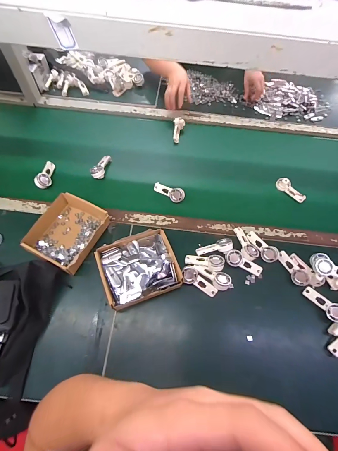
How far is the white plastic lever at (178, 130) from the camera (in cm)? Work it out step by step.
Endpoints: (178, 117), (178, 143)
Actual size ≈ 9.1 cm
Size in pixels = 143 − 117 = 26 px
Focal length ≈ 240 px
Depth = focal length × actual size / size in pixels = 240 × 9.1 / 26 = 84.0 cm
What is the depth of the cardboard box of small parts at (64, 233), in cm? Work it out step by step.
Endpoints: (86, 200), (45, 260)
Actual size ≈ 18.2 cm
Size in pixels = √((86 − 45)² + (260 − 200)²) = 73 px
Depth = focal length × actual size / size in pixels = 240 × 18.2 / 73 = 59.8 cm
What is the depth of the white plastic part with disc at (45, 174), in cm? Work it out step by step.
Endpoints: (54, 164), (37, 187)
Actual size ≈ 8.4 cm
Size in pixels = √((54 − 37)² + (187 − 164)²) = 29 px
Depth = focal length × actual size / size in pixels = 240 × 8.4 / 29 = 69.5 cm
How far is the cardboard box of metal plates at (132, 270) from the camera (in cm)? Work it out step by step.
Endpoints: (102, 283), (174, 254)
Actual size ≈ 18.5 cm
Size in pixels = √((174 − 102)² + (283 − 254)²) = 78 px
Depth = focal length × actual size / size in pixels = 240 × 18.5 / 78 = 56.9 cm
